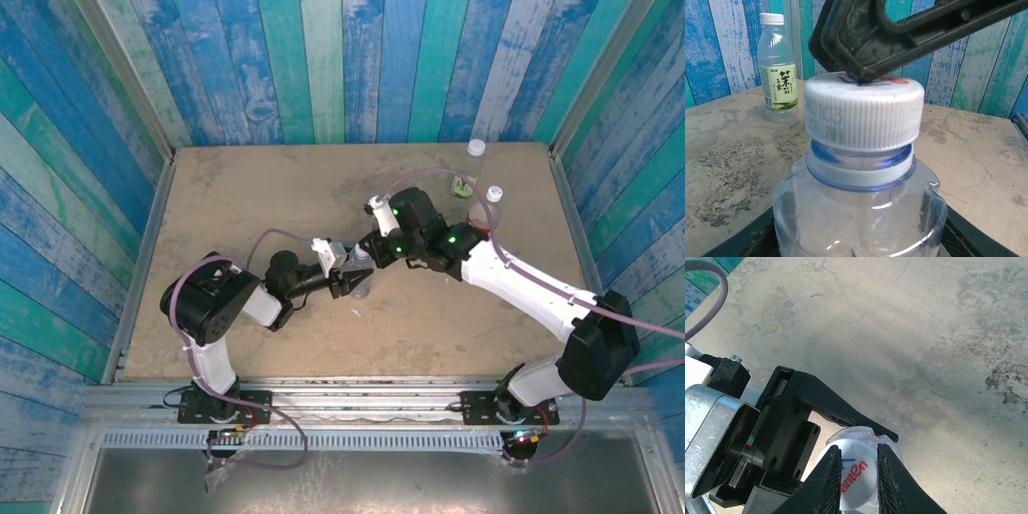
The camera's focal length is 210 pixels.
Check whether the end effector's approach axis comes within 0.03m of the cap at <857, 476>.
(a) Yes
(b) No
(a) Yes
